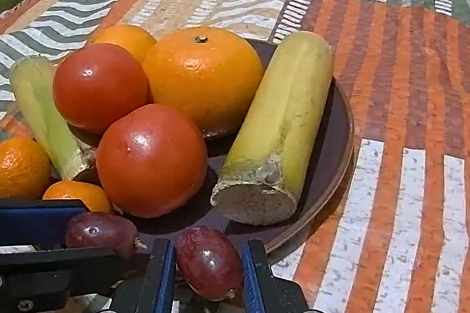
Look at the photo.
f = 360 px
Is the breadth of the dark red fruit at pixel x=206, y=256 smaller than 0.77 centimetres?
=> no
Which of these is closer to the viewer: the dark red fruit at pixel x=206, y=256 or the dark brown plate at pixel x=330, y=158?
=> the dark red fruit
